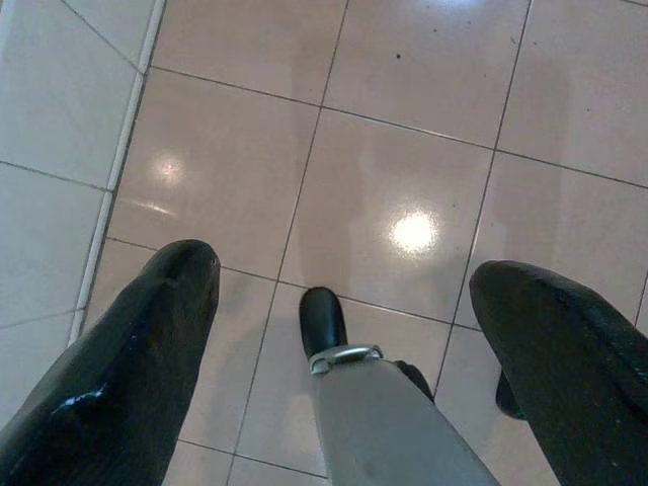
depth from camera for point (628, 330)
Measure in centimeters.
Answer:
6.5cm.
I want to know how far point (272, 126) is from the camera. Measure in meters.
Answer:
0.655m.
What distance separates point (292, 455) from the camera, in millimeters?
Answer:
660mm.
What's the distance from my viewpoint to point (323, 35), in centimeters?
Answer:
65.3cm.
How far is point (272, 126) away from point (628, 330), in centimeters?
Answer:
63.8cm.
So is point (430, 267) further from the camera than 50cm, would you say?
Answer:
Yes.
